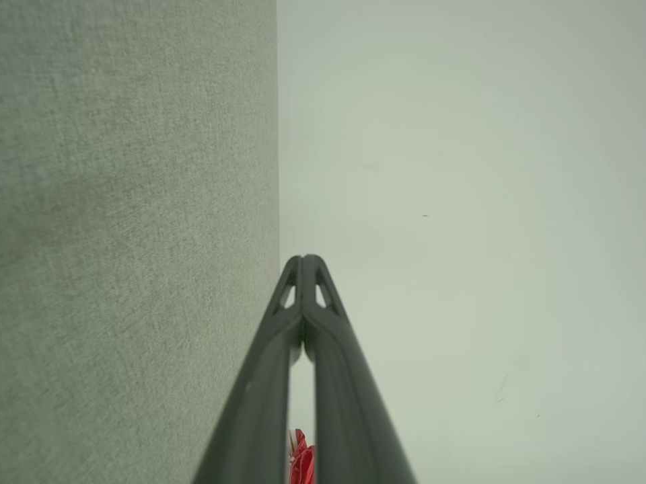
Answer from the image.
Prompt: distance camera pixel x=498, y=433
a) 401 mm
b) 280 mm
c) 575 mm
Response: c)

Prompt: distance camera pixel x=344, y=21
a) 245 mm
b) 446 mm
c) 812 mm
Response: b)

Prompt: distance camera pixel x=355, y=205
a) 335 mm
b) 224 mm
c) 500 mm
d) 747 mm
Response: c)

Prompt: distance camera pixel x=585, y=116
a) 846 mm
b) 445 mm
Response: b)

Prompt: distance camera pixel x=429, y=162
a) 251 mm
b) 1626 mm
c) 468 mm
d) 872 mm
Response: c)

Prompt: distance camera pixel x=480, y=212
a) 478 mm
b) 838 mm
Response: a)

